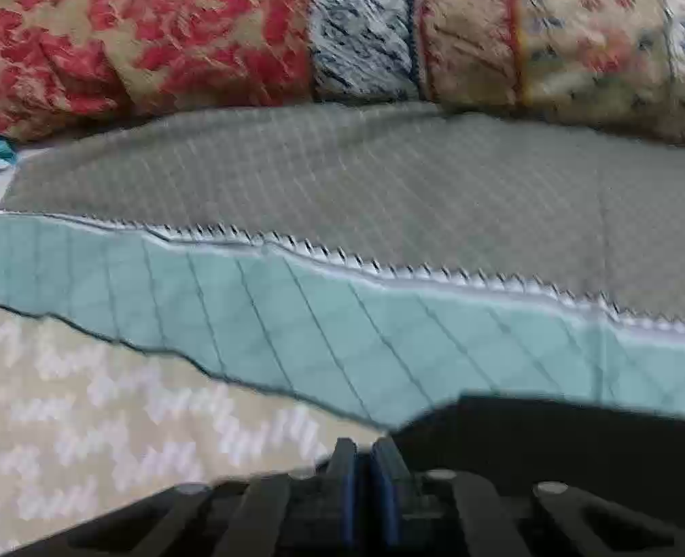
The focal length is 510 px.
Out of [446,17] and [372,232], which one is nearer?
[372,232]

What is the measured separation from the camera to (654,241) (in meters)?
0.26

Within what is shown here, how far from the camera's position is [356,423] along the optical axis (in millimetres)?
199

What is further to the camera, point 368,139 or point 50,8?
point 50,8

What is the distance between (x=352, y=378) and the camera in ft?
0.70

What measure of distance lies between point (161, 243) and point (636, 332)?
0.865ft

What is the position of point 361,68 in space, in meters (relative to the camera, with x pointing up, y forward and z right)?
(0.152, 0.345, 0.012)

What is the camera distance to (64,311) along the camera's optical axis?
0.842 feet

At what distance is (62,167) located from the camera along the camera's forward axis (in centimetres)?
35.9

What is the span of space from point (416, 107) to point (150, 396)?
0.868 ft

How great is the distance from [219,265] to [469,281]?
13.1cm

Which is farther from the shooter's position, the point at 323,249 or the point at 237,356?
the point at 323,249

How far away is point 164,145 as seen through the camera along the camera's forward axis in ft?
1.15

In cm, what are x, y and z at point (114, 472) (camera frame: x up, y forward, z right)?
(-7.7, 18.3, -9.5)

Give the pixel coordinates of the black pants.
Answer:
(665,464)

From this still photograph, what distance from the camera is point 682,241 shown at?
0.26 meters

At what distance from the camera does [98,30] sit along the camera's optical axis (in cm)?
37.2

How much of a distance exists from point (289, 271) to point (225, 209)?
0.07m
